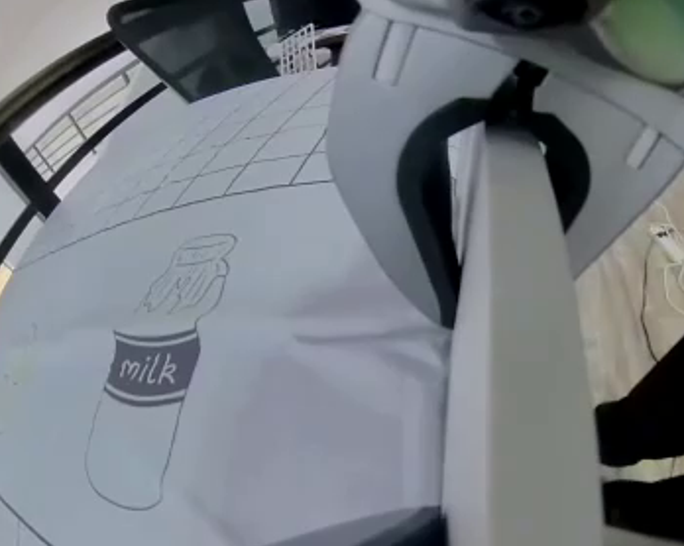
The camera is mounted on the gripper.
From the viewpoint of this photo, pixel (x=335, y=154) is 86 millimeters away.
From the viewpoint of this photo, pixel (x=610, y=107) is 52 millimeters away.
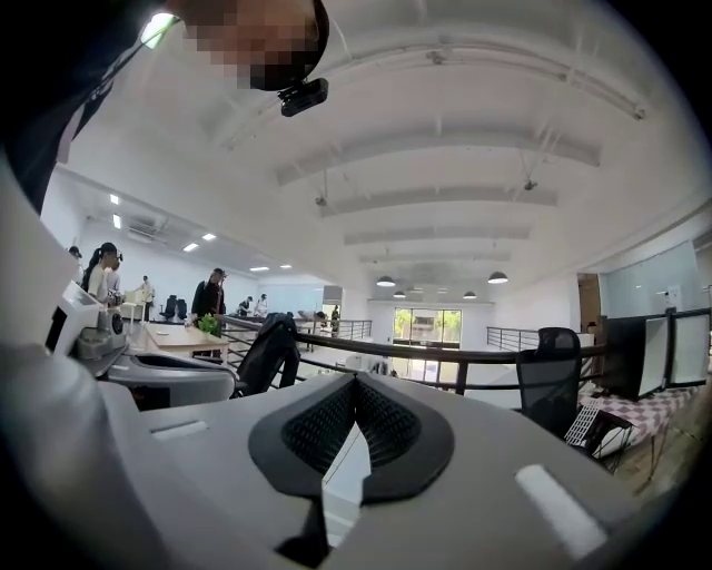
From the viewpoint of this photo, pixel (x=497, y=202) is 2579 millimeters away.
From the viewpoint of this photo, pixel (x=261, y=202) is 2603 millimeters away.
